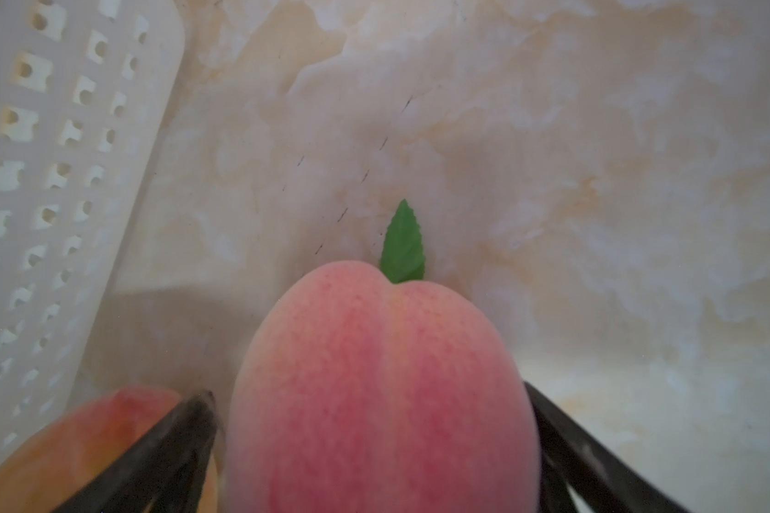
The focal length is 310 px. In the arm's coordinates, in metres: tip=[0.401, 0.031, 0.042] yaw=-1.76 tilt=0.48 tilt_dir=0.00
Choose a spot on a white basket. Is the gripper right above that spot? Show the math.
White basket: pixel (47, 104)
Spot straight below the gripper: (369, 363)
Error right in the image ≈ -0.074 m
Error up in the image ≈ 0.077 m
Image right, in the arm's axes = (cos(yaw), sin(yaw)) = (cos(-1.76), sin(-1.76)) = (-0.188, -0.982)
Image up, in the arm's axes = (-sin(yaw), cos(yaw)) = (0.982, -0.188)
Move = error right × image right + error up × image up = -0.074 × (-0.188, -0.982) + 0.077 × (0.982, -0.188) = (0.090, 0.058) m
Goal = tip + move = (0.401, 0.031) + (0.090, 0.058) = (0.491, 0.089) m
Length of the move = √(0.090² + 0.058²) = 0.107 m
Lined up (within 0.02 m)? 0.107 ≥ 0.02, so no
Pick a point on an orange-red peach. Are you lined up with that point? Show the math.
Orange-red peach: pixel (71, 450)
Spot straight below the gripper: (369, 363)
Error right in the image ≈ -0.080 m
Error up in the image ≈ -0.009 m
Image right, in the arm's axes = (cos(yaw), sin(yaw)) = (cos(-1.76), sin(-1.76)) = (-0.188, -0.982)
Image up, in the arm's axes = (-sin(yaw), cos(yaw)) = (0.982, -0.188)
Move = error right × image right + error up × image up = -0.080 × (-0.188, -0.982) + (-0.009) × (0.982, -0.188) = (0.006, 0.080) m
Goal = tip + move = (0.401, 0.031) + (0.006, 0.080) = (0.407, 0.111) m
Length of the move = √(0.006² + 0.080²) = 0.080 m
Lined up (within 0.02 m)? 0.080 ≥ 0.02, so no
